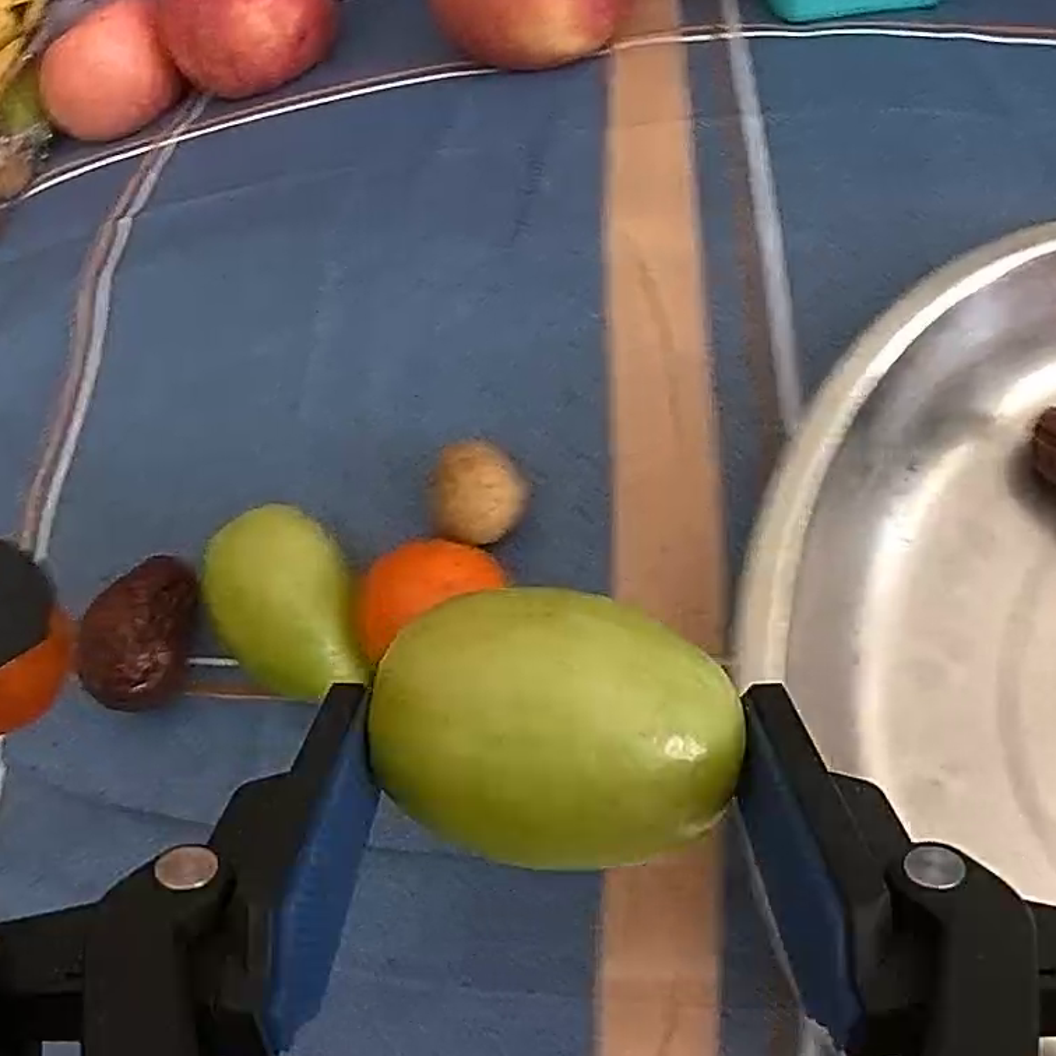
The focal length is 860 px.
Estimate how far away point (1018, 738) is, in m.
0.16
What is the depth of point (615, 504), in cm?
20.9
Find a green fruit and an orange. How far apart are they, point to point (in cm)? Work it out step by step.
Green fruit: at (541, 725), depth ≈ 10.1 cm
Orange: at (416, 574), depth ≈ 18.5 cm
Offset in the image plane ≈ 2.9 cm
Depth offset = 18.5 - 10.1 = 8.4 cm
Straight-line distance = √(offset in the image plane² + depth offset²) = √(2.9² + 8.4²) = 8.9 cm
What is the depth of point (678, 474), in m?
0.21
